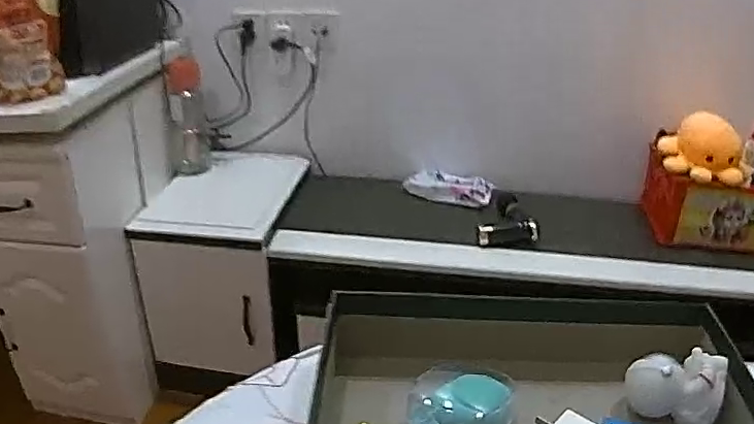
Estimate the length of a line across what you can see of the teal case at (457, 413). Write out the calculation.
True size ≈ 6.5 cm
Edge pixels: (408, 409), (512, 419)
Size in the image = √((512 − 408)² + (419 − 409)²) = 104 px
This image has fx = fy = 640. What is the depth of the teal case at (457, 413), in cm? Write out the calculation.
Distance from the camera = focal length × true size ÷ size in the image = 640 × 6.5 ÷ 104 = 40.0 cm
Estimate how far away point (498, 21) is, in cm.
130.1
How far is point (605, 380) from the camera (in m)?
0.444
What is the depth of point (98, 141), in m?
1.068
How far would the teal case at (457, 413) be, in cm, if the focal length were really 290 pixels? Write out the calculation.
Distance from the camera = focal length × true size ÷ size in the image = 290 × 6.5 ÷ 104 = 18.1 cm
